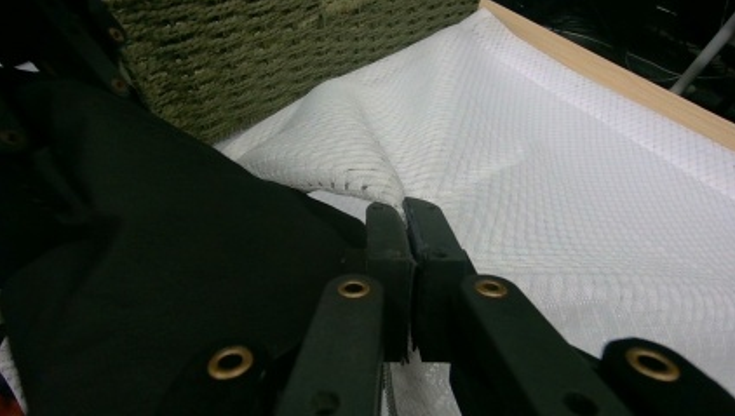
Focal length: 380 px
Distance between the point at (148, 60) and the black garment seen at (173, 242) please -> 0.169 m
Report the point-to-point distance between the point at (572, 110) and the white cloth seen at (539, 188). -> 0.110 m
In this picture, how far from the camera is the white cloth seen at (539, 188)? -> 0.286 m
